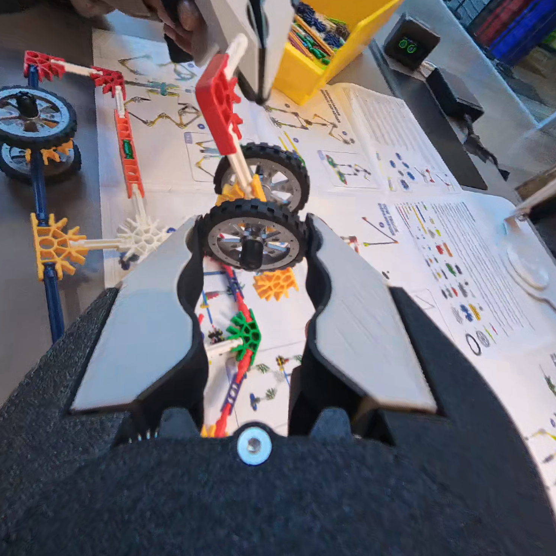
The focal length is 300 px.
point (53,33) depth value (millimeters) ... 234
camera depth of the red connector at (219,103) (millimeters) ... 103
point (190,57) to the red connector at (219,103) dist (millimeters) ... 203
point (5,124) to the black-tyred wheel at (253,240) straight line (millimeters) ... 154
